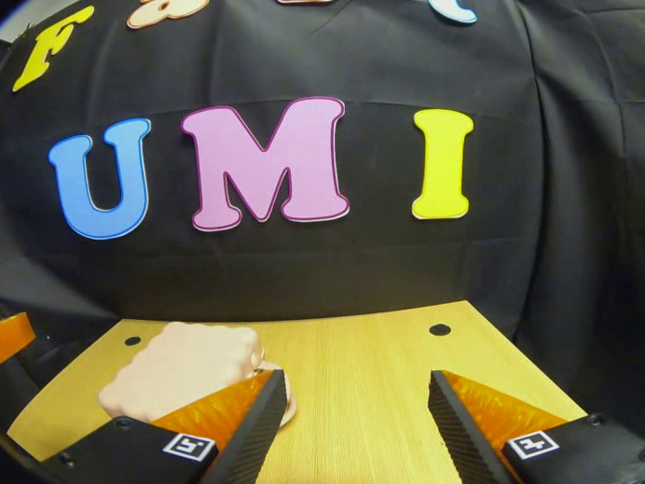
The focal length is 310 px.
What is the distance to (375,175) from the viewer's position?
2.190ft

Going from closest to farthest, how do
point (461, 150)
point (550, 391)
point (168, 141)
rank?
point (550, 391)
point (168, 141)
point (461, 150)

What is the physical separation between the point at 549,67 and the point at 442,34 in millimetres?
386

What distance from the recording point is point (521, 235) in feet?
2.52

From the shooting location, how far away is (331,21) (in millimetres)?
543

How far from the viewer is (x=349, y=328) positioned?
75.7 centimetres

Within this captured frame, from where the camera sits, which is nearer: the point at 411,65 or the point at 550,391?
the point at 550,391

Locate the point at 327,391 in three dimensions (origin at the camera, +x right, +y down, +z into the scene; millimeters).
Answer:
(4, 330, 518)

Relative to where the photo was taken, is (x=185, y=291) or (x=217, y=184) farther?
(x=185, y=291)

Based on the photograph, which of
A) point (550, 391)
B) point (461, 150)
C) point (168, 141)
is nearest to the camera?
point (550, 391)

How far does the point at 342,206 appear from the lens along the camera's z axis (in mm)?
677

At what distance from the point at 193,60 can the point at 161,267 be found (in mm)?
573

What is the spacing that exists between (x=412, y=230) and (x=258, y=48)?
63.5 cm

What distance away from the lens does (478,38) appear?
581 millimetres

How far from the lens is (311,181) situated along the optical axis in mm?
646

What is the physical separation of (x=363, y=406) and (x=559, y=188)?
85.1cm

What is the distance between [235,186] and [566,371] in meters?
1.16

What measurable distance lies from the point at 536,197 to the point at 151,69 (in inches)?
44.43

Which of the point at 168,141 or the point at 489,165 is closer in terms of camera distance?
the point at 168,141

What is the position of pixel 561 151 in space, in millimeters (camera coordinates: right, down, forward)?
(703, -315, 639)

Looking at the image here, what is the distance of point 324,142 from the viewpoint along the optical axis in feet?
2.04

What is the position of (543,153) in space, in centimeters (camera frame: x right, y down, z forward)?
(68.1, -32.2, 70.5)

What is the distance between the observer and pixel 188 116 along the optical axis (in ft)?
1.83
